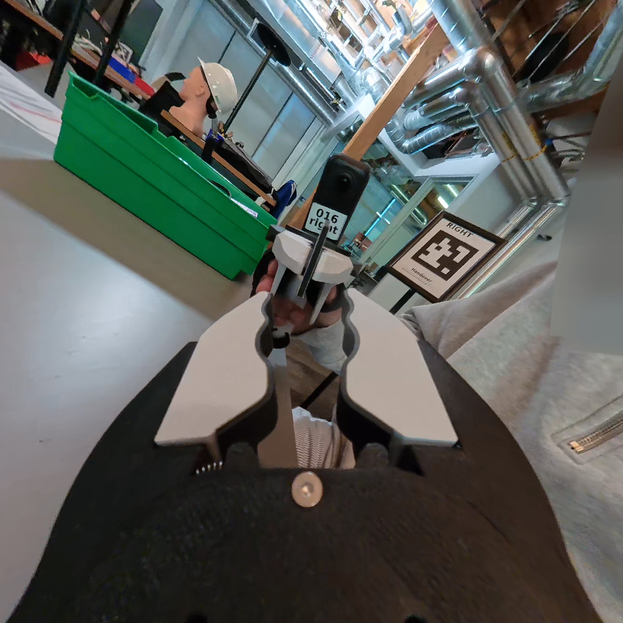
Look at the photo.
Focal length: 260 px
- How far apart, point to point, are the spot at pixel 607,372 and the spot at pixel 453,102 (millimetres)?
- 3078 millimetres
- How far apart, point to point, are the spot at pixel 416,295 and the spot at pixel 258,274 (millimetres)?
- 3295 millimetres
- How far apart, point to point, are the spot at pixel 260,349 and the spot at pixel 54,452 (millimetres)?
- 113 millimetres
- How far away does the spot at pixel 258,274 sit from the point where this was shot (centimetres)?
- 25.8 centimetres
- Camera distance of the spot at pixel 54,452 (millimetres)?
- 118 millimetres
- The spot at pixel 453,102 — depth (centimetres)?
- 236.4 centimetres
